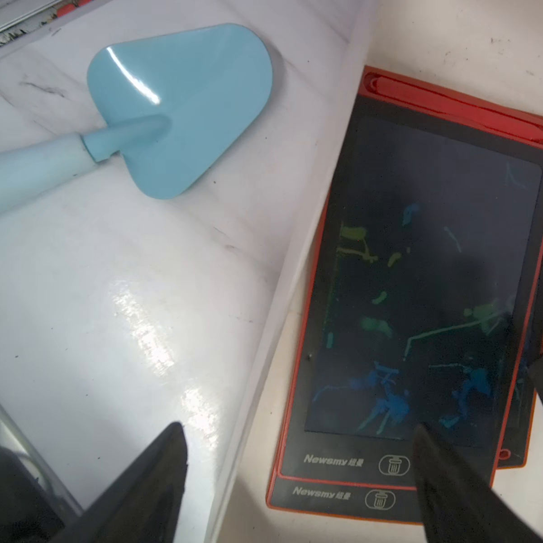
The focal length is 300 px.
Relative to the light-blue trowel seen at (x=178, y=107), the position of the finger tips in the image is lower.
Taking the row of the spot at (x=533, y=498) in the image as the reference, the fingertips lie above it.
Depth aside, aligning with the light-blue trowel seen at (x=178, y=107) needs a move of 7 cm to the left and 9 cm up.
